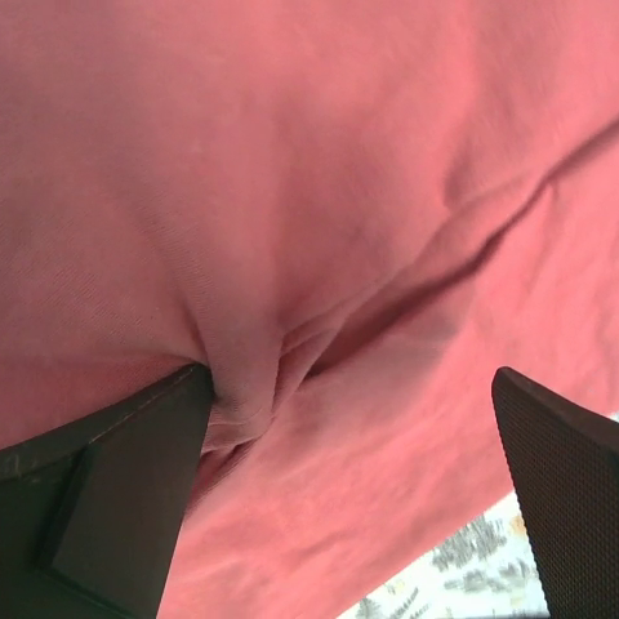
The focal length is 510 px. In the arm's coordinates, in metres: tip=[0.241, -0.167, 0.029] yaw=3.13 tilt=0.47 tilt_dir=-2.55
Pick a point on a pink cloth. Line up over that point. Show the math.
Pink cloth: at (350, 205)
Spot straight below the gripper: (331, 348)
Error right in the image ≈ 0.007 m
Error up in the image ≈ 0.045 m
Image right, in the arm's axes = (cos(yaw), sin(yaw)) = (cos(3.13), sin(3.13)) = (-1.000, 0.012)
Image up, in the arm's axes = (-sin(yaw), cos(yaw)) = (-0.012, -1.000)
Move = error right × image right + error up × image up = 0.007 × (-1.000, 0.012) + 0.045 × (-0.012, -1.000) = (-0.008, -0.045) m
Target = tip + move = (0.241, -0.167) + (-0.008, -0.045) = (0.233, -0.212) m
Length of the move = √((-0.008)² + (-0.045)²) = 0.046 m
Lined up already (within 0.02 m)? 0.046 ≥ 0.02, so no
